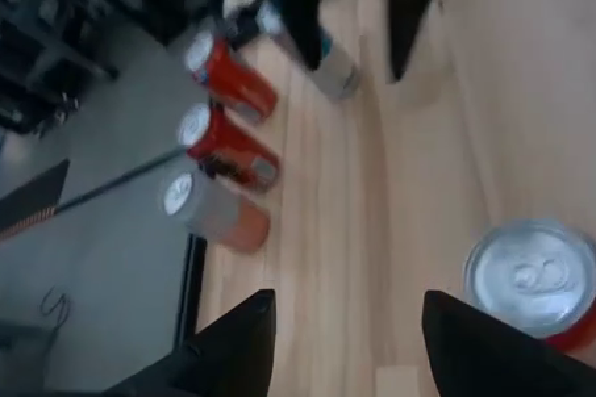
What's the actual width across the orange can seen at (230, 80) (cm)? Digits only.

6.0

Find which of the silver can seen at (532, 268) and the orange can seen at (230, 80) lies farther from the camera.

orange can

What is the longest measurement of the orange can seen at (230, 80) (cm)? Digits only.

13.1

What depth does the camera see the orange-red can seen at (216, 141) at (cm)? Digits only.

47.6

